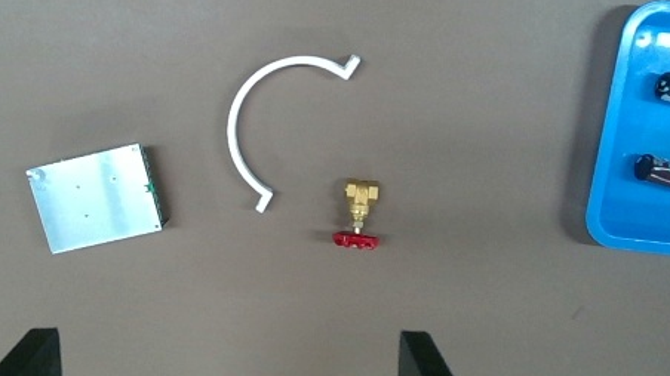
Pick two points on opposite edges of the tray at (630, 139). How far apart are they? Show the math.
Actual span ≈ 26.3 cm
Edges: (660, 2), (660, 252)
Span in the image = 252 − 2 = 250 px
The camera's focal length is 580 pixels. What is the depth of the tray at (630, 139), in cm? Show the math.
Distance = focal length × actual span / span in the image = 580 × 26.3 / 250 = 61.0 cm
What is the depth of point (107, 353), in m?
0.69
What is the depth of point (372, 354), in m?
0.68
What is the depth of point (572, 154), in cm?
63.3
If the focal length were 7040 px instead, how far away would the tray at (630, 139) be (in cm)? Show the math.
Distance = focal length × actual span / span in the image = 7040 × 26.3 / 250 = 740.6 cm
